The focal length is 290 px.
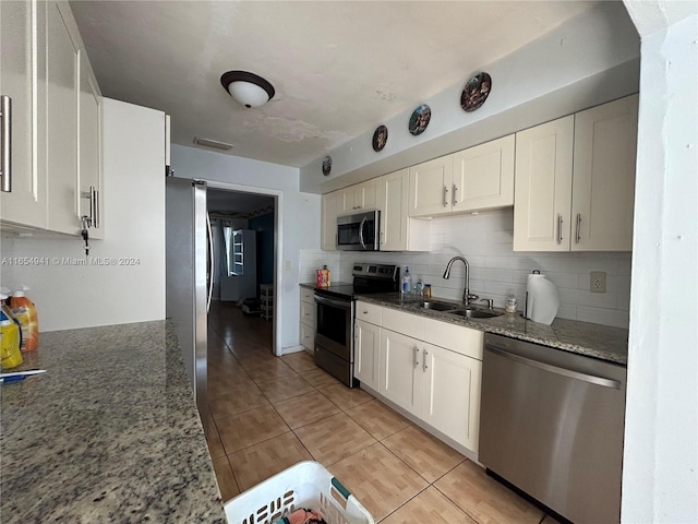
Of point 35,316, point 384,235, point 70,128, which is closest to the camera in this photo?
point 70,128

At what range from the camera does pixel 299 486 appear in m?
1.22

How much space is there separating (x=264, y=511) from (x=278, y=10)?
2.09 metres

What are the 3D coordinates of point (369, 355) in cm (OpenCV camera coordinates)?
(18, 82, 255)

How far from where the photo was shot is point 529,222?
1.70m

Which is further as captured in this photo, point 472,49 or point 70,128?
point 472,49

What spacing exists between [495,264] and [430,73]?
1.39m

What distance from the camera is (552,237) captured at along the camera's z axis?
63.5 inches

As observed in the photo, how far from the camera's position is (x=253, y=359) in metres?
3.50

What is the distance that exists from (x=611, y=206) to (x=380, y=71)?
1.40 meters

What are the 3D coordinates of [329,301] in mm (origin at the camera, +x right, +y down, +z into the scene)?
(-197, 410, 3010)

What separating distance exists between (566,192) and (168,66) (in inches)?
91.7

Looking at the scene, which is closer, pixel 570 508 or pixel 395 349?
pixel 570 508

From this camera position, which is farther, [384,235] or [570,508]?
[384,235]

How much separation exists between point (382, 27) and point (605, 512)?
2347 millimetres

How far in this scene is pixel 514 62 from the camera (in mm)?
1486

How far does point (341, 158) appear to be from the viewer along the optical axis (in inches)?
112

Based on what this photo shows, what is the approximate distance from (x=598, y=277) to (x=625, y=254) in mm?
178

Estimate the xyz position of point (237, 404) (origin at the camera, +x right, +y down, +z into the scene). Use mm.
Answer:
(-943, 1201, 2463)

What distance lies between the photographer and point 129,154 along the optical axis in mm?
1533

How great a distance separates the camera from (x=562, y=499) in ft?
4.42

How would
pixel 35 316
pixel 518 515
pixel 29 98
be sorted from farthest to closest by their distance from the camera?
pixel 518 515
pixel 35 316
pixel 29 98

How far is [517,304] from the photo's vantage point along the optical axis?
207cm
